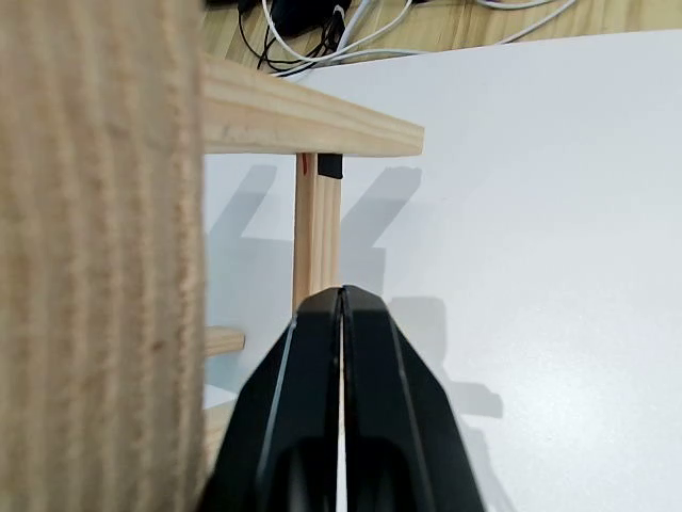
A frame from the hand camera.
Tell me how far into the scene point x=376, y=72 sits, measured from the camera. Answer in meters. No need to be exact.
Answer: 0.35 m
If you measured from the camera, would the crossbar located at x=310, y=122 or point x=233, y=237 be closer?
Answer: the crossbar located at x=310, y=122
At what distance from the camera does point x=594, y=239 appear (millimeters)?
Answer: 232 mm
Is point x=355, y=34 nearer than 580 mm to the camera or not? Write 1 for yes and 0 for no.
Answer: 1
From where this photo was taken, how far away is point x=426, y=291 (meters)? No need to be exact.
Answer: 0.27 m
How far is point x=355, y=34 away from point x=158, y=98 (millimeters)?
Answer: 404 mm
